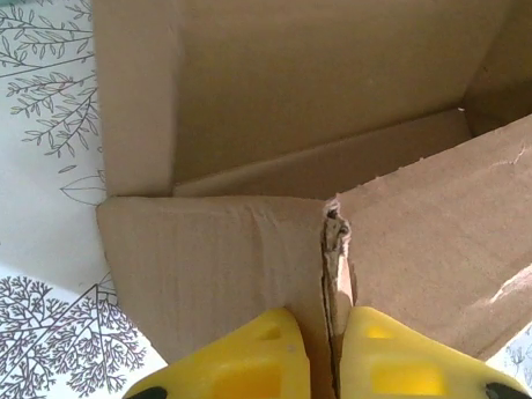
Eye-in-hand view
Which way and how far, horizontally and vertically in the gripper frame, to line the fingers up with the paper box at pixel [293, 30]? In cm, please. 1.4 cm to the left, 3.9 cm up.
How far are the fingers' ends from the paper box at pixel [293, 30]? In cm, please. About 15.3 cm.
